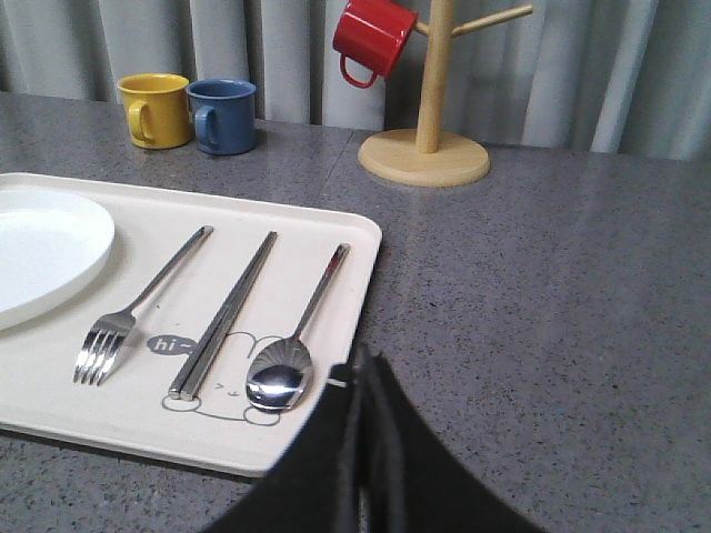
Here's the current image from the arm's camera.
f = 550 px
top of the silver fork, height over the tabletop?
Around 18 millimetres.
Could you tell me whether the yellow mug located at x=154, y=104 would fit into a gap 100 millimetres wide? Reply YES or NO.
YES.
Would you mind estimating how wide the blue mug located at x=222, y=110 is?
Around 67 millimetres.
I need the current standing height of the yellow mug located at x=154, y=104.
Around 64 millimetres.
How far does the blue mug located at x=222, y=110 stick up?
Around 65 millimetres.
